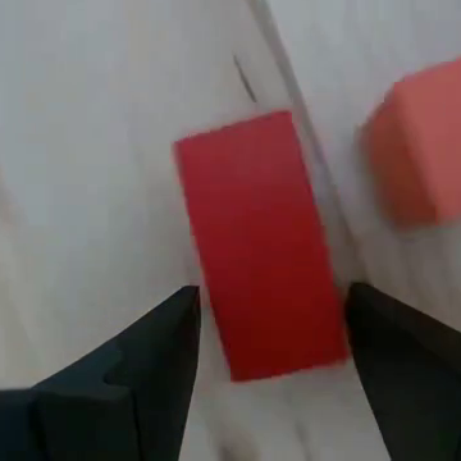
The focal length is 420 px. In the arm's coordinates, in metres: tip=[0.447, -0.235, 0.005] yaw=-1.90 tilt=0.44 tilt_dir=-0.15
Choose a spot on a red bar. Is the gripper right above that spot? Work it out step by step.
Red bar: pixel (263, 243)
Going straight down, the gripper lands at: (276, 304)
Error right in the image ≈ -0.003 m
Error up in the image ≈ 0.015 m
Image right, in the arm's axes = (cos(yaw), sin(yaw)) = (cos(-1.90), sin(-1.90)) = (-0.323, -0.946)
Image up, in the arm's axes = (-sin(yaw), cos(yaw)) = (0.946, -0.323)
Move = error right × image right + error up × image up = -0.003 × (-0.323, -0.946) + 0.015 × (0.946, -0.323) = (0.015, -0.002) m
New position = tip + move = (0.447, -0.235) + (0.015, -0.002) = (0.462, -0.237) m
Length of the move = √(0.015² + (-0.002)²) = 0.015 m
Lined up (within 0.02 m)? 0.015 < 0.02, so yes
